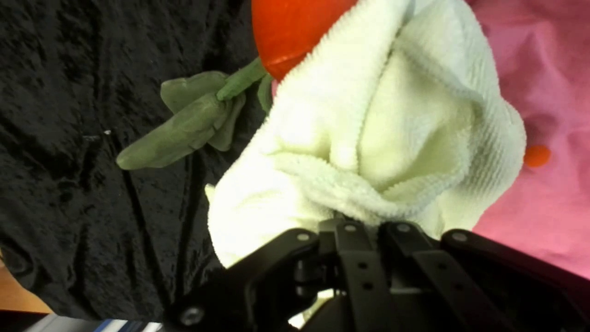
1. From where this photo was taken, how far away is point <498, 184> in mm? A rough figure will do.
148
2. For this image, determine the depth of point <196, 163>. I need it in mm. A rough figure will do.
299
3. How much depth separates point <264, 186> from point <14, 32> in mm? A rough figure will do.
134
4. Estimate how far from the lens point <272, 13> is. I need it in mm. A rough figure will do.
137
